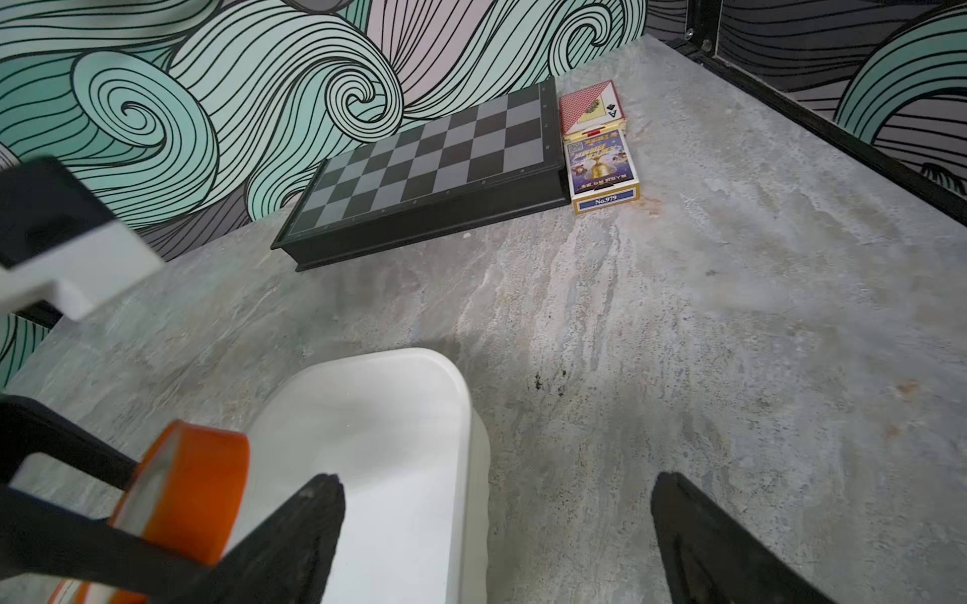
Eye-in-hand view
### The chessboard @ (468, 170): left or right of the hand?
The chessboard? left.

### What's the approach-axis offset to the chessboard from the fingertips? Roughly is fine.
32cm in the pointing direction.

